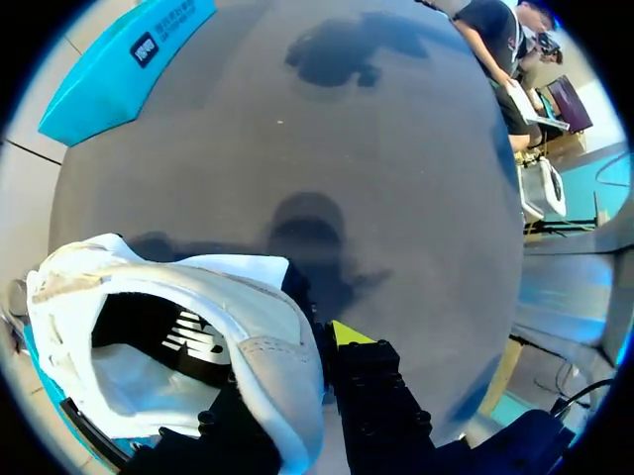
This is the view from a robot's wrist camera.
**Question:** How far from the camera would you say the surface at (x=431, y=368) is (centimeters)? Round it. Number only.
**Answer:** 20

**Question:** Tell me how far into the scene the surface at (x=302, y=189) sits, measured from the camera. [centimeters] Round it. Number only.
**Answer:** 20

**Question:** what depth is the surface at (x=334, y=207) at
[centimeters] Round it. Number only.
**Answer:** 20

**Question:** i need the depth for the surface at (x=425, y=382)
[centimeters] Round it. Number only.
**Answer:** 20

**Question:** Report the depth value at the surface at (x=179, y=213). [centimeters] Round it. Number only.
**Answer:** 19

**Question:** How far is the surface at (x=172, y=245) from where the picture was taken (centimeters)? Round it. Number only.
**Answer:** 19

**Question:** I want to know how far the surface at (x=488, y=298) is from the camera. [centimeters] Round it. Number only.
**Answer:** 21

